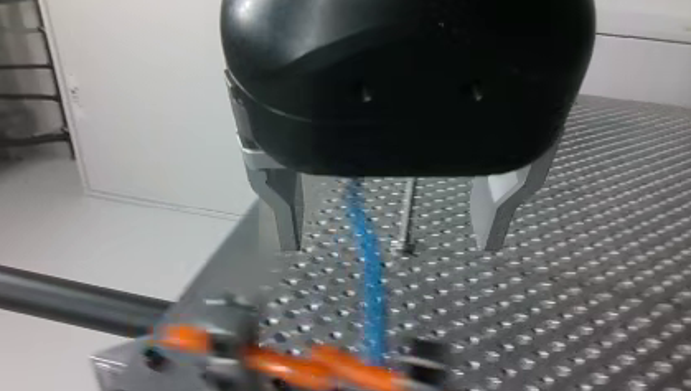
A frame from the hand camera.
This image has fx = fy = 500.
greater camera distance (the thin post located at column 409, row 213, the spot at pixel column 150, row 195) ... The spot at pixel column 150, row 195
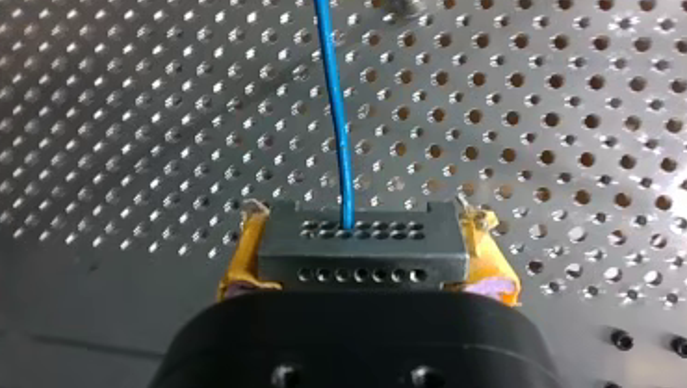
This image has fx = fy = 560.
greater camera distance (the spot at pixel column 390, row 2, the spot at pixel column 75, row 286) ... The spot at pixel column 75, row 286
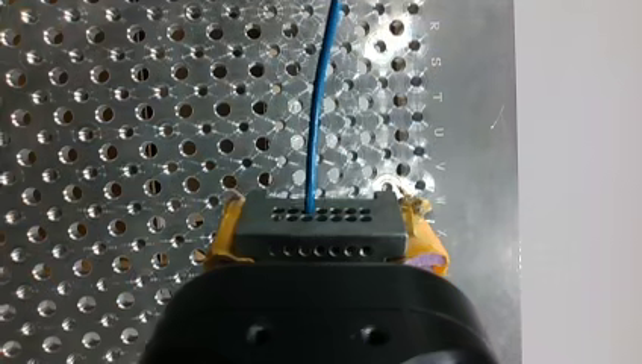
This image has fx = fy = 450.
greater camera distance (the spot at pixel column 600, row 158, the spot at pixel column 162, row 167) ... The spot at pixel column 600, row 158
